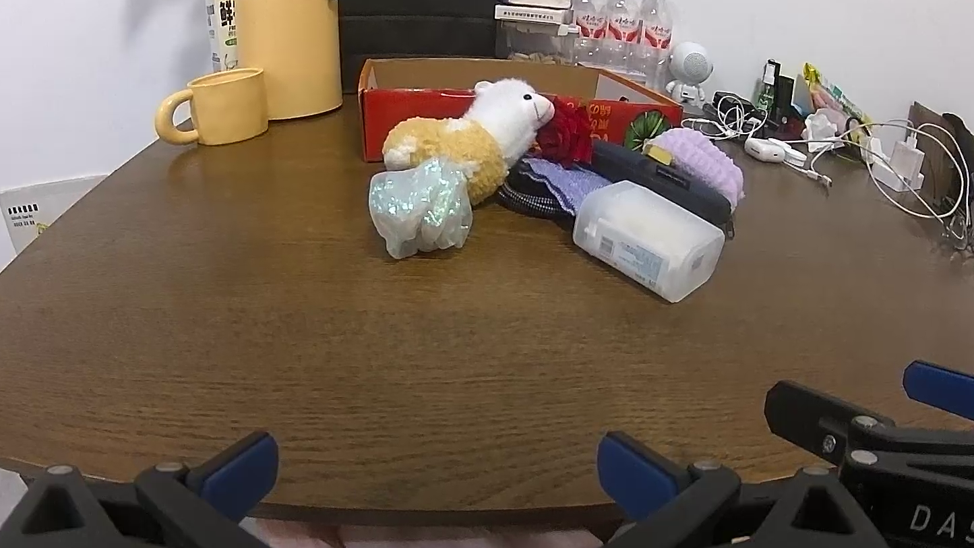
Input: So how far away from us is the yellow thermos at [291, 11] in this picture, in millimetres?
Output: About 512 millimetres
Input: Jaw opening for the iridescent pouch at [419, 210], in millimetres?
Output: About 61 millimetres
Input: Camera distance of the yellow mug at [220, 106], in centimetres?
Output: About 49.6 centimetres
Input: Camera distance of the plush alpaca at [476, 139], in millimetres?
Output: About 340 millimetres
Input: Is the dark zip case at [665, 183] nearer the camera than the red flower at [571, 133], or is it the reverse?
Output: The dark zip case
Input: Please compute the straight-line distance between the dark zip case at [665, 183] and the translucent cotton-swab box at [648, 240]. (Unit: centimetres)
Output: About 9.6 centimetres
